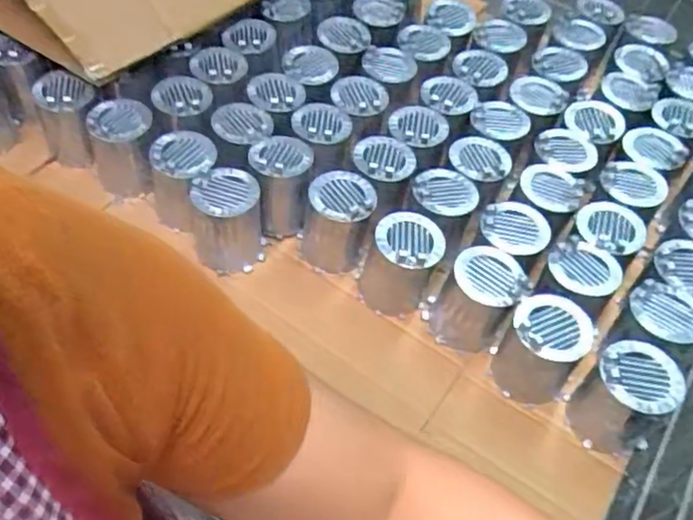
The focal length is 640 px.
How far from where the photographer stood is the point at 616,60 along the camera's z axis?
1.085 m

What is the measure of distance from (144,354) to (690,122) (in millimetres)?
985

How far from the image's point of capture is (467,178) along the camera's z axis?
88.7 centimetres

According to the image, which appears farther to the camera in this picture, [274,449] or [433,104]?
[433,104]

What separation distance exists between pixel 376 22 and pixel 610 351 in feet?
2.188

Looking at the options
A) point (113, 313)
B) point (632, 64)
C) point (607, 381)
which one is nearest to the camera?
point (113, 313)

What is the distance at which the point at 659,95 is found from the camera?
1031 mm

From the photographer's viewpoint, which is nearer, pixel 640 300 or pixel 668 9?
pixel 640 300

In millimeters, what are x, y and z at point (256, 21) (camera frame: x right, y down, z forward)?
(-146, -388, 1032)

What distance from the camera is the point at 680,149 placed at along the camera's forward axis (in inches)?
37.40

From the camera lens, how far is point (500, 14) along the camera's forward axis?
1.121m

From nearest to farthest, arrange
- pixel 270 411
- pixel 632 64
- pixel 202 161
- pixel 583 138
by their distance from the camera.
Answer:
pixel 270 411 < pixel 202 161 < pixel 583 138 < pixel 632 64

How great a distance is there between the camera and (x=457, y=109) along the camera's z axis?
3.216ft

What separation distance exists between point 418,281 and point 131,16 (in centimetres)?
57.4

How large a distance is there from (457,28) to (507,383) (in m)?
0.619

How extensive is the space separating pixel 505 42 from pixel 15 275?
3.382 ft

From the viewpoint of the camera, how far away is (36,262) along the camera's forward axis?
0.215m

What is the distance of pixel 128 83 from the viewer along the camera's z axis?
912 millimetres

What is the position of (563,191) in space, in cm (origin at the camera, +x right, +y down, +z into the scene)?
(29.4, -9.3, 89.1)

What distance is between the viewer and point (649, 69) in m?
1.058

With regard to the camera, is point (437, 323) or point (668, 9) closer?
point (437, 323)

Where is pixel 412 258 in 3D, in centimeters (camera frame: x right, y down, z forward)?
(7.9, -0.2, 77.6)

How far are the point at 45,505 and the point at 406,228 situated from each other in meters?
0.640
